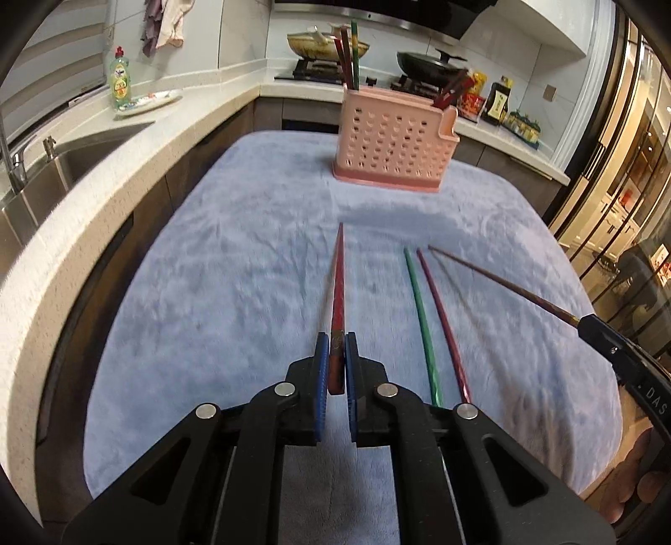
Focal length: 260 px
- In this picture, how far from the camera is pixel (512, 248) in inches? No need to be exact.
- About 13 in
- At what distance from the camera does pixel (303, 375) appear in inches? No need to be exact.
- About 4 in
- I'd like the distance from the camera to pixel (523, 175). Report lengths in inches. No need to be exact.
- About 32 in
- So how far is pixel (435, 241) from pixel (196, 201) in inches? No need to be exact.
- About 13 in
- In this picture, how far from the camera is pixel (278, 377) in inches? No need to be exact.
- About 7 in
